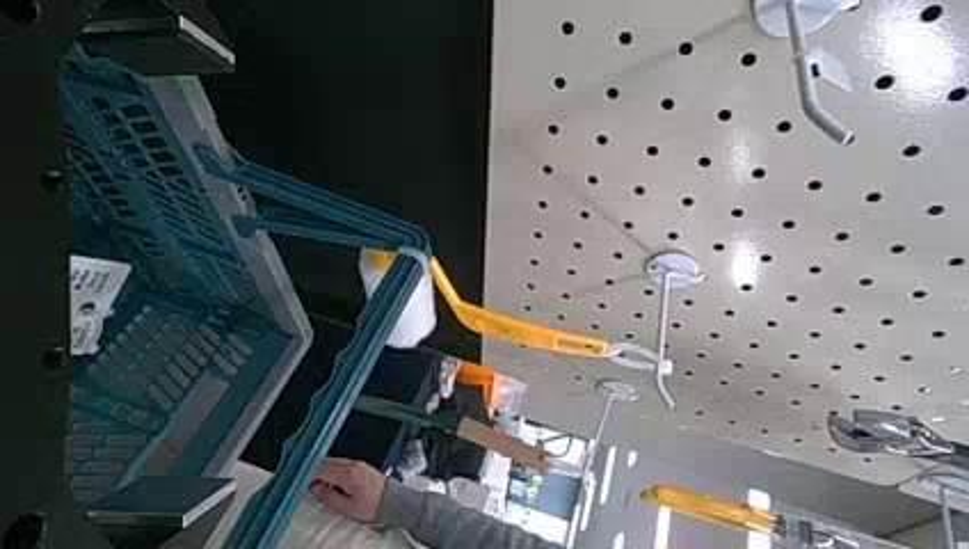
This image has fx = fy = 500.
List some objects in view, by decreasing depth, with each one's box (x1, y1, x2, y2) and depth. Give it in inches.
- orange plastic object: [640, 485, 779, 533]; 15.4 in
- teal plastic basket: [62, 50, 432, 547]; 13.5 in
- yellow handled brush: [361, 249, 704, 409]; 13.3 in
- orange plastic object: [375, 252, 610, 357]; 12.0 in

